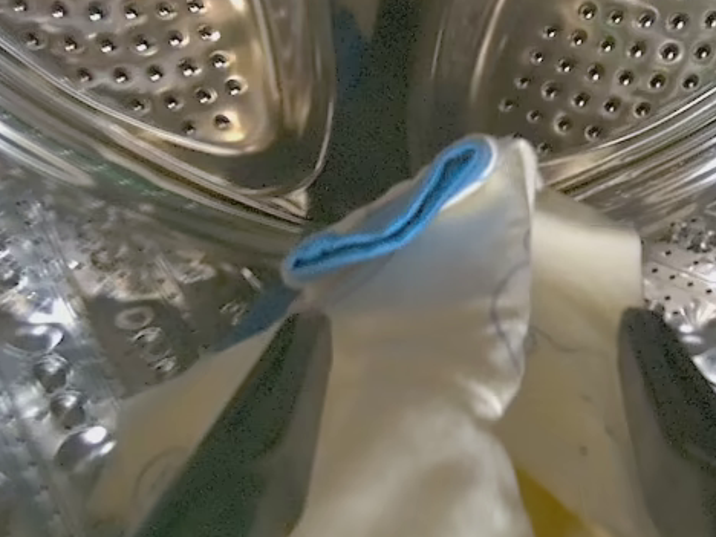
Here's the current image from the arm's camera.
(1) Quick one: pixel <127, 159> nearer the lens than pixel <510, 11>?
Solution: No.
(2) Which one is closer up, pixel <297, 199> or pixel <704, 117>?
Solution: Pixel <704, 117>.
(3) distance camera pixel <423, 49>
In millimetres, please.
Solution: Around 343 millimeters.
